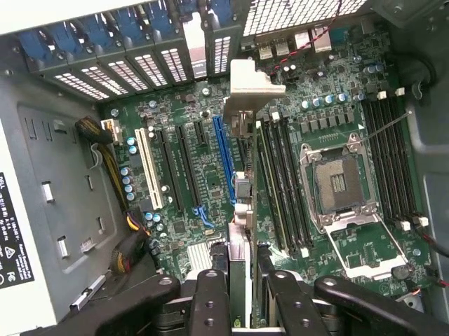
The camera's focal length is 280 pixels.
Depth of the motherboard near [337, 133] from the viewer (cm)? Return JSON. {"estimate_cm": 30.4}
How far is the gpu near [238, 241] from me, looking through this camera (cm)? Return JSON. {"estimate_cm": 14.3}
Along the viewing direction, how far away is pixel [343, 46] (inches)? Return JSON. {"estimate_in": 11.8}
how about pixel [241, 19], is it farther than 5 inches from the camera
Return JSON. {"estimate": true}
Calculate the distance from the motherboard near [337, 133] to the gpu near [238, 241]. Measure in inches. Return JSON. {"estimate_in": 8.4}
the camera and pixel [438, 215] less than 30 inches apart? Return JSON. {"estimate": true}
